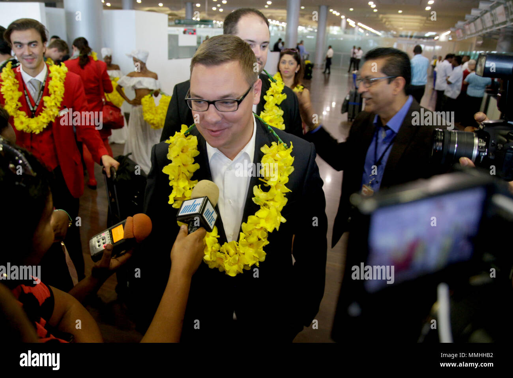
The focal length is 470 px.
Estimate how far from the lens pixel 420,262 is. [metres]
0.697
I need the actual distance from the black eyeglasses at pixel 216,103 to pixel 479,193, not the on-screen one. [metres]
0.554
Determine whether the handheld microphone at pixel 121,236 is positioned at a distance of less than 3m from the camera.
yep
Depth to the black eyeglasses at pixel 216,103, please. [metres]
1.011
